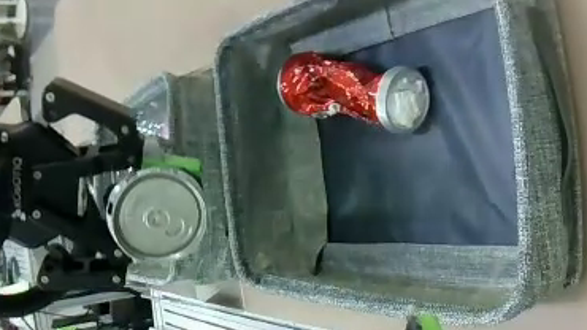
gripper aperture needed for the red can near x=351, y=91 (cm)?

The red can near x=351, y=91: about 4.1cm.

Is the held dark can near x=156, y=221 small enough across to fit a 4cm opening?

No

Estimate the distance from the camera to the held dark can near x=156, y=221. Give it in cm.

Roughly 33.7cm from the viewpoint.

How far from the camera would you say the basket is (cm)?

I'd say 28.3cm.

